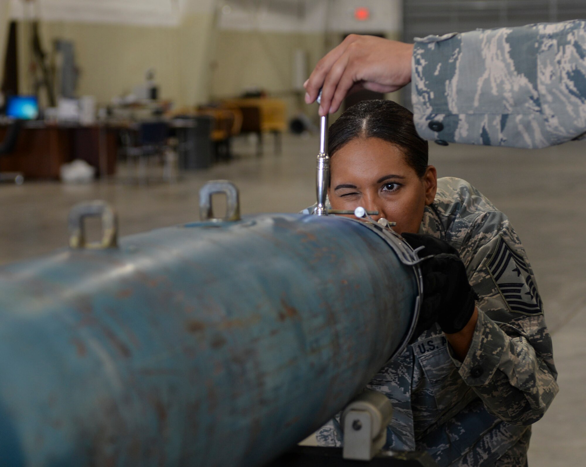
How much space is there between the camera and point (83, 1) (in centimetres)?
1284

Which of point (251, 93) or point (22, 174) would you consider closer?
point (22, 174)

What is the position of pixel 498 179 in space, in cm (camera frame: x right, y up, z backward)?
(255, 67, -873)

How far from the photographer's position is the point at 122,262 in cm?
53

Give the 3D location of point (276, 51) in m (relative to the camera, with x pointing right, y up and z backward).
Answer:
(-0.44, 4.86, -18.83)

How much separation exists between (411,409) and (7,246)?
14.2 ft

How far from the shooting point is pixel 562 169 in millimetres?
10102

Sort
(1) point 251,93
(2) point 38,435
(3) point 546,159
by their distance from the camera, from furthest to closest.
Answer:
(1) point 251,93 > (3) point 546,159 > (2) point 38,435

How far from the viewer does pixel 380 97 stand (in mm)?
18000

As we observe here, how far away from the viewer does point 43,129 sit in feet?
30.3

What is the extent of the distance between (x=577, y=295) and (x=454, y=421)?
8.82 ft

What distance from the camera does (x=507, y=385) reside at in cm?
112

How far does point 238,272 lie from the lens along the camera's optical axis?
577 mm

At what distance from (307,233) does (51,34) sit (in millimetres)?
12937

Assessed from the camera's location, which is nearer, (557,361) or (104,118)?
(557,361)

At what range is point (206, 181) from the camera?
31.5 feet

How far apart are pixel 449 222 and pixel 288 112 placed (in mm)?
18398

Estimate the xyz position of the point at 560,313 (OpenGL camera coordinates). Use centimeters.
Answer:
(134, -40, -353)

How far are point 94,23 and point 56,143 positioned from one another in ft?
15.5

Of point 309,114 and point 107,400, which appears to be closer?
point 107,400

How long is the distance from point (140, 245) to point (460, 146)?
1383 centimetres

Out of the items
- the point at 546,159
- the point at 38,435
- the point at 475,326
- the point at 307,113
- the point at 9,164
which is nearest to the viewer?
the point at 38,435

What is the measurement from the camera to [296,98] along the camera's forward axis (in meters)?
19.9
